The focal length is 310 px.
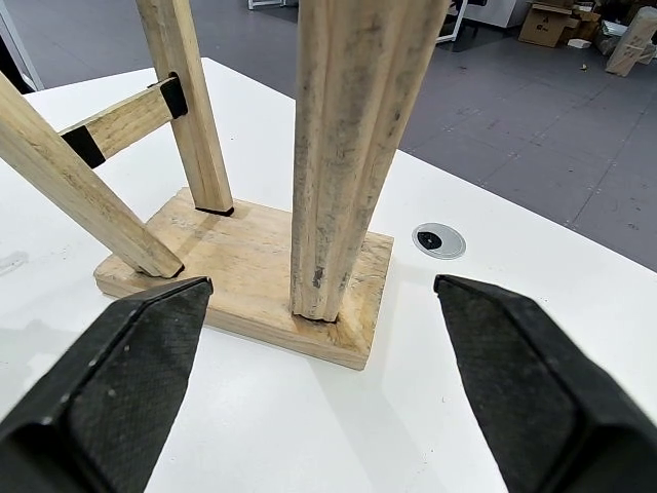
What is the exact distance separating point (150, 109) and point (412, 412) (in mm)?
287

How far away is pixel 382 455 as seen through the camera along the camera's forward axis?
20.9 centimetres

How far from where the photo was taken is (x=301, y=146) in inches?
5.03

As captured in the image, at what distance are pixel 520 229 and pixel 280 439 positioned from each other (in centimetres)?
35.4

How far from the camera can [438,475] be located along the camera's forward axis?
203mm

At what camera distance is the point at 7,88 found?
0.137 m

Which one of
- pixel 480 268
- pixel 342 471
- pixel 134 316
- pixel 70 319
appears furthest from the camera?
pixel 480 268

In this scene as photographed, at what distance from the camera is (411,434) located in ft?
0.717

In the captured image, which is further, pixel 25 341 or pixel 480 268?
pixel 480 268

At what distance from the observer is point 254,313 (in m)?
0.242

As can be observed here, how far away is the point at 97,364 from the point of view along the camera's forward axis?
54 mm

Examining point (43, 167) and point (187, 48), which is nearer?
point (43, 167)

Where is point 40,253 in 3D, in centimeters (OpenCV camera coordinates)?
(-27.8, -1.2, 30.2)

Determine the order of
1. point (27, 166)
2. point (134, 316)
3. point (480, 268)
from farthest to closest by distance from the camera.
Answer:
point (480, 268), point (27, 166), point (134, 316)

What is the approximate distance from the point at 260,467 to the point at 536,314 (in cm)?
19.9

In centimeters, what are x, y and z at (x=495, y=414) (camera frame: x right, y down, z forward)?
(3.7, 3.3, 6.9)

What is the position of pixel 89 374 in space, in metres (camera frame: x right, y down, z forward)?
(-0.040, 0.018, 0.052)

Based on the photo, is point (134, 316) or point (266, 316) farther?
point (266, 316)

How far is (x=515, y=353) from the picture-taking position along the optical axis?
0.205 ft

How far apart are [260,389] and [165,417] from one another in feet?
0.545

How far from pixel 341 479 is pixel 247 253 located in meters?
0.191

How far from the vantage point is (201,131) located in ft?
0.850

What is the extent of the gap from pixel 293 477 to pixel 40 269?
292 mm
